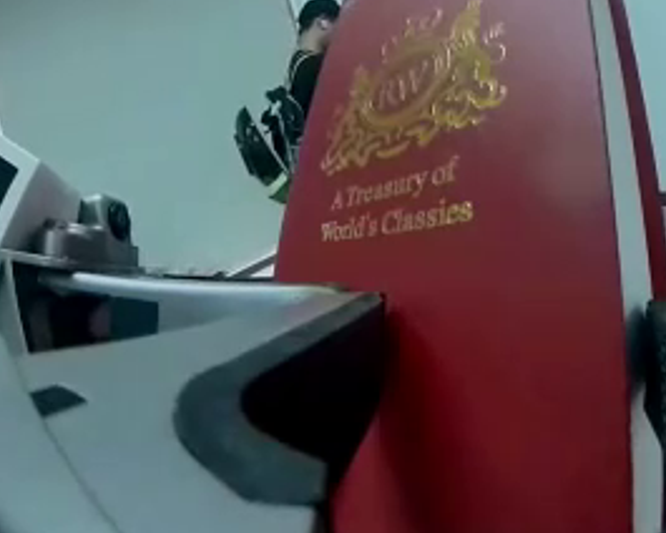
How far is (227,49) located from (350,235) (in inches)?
85.86

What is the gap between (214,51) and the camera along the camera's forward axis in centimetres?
193.1

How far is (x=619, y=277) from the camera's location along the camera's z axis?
61 millimetres

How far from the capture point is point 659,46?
1.005 metres

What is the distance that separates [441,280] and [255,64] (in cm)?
218.4

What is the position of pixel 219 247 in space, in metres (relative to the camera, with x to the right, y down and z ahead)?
(-0.607, -0.082, 2.261)

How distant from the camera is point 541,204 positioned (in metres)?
0.077

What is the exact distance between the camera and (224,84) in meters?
2.002

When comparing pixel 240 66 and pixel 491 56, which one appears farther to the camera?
pixel 240 66

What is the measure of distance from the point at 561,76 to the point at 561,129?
1.4 centimetres

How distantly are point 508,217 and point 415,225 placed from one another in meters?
0.030

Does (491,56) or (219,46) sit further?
(219,46)

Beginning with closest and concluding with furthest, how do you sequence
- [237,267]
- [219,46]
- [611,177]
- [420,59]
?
[611,177] → [420,59] → [219,46] → [237,267]

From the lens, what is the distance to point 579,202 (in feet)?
0.226

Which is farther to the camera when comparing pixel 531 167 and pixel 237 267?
pixel 237 267

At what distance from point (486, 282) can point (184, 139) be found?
2261mm

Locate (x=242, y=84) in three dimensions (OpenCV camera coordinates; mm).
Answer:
(-537, -907, 2004)

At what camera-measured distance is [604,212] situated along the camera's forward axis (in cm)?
6.4

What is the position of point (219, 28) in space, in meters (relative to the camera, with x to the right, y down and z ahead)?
(-0.695, -1.157, 1.887)

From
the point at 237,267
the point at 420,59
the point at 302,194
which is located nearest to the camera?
the point at 420,59

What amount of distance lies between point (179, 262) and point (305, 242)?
6.383 feet

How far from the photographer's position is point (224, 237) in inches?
88.27

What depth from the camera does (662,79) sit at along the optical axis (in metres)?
1.095
